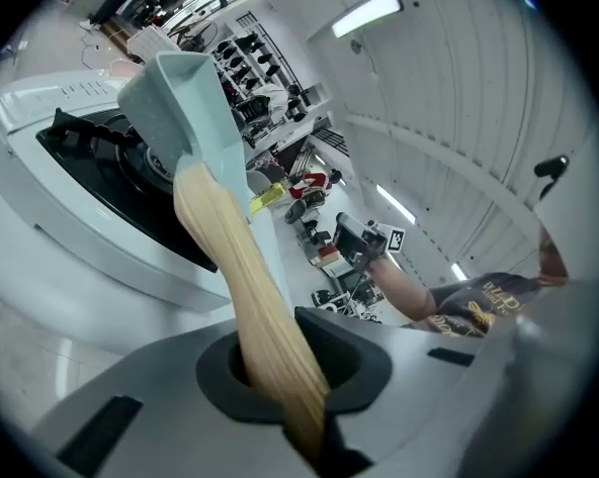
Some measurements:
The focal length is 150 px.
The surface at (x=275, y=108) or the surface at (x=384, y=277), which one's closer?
The surface at (x=384, y=277), it seems.
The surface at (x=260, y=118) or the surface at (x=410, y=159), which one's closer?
The surface at (x=260, y=118), it seems.
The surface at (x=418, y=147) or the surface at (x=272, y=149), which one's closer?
The surface at (x=418, y=147), it seems.
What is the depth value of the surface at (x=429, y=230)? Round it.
It's roughly 2.8 m from the lens.
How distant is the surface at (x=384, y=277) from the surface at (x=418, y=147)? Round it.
Best guess: 2.4 m.
